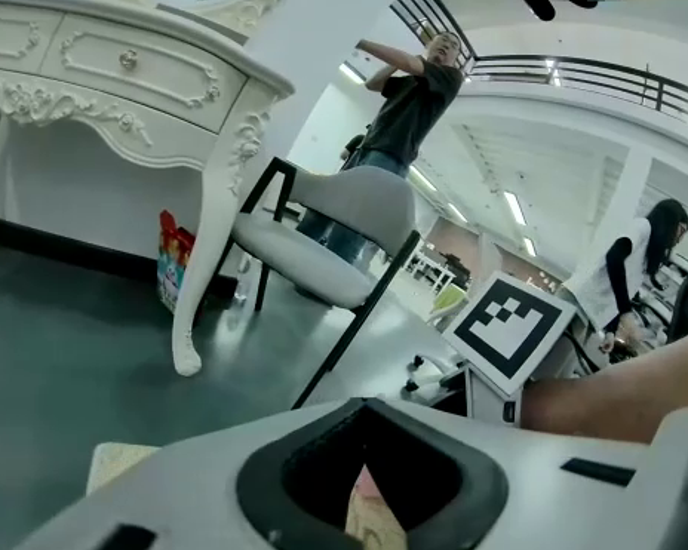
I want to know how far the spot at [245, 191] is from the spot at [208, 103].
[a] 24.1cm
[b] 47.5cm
b
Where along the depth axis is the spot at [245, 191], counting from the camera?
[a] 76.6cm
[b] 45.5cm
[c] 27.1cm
a
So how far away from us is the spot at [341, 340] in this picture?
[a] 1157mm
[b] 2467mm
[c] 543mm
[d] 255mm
c
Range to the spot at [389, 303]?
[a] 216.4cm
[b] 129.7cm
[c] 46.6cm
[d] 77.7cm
a
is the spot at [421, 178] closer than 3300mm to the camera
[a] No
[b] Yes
a
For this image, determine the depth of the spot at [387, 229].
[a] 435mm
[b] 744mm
b
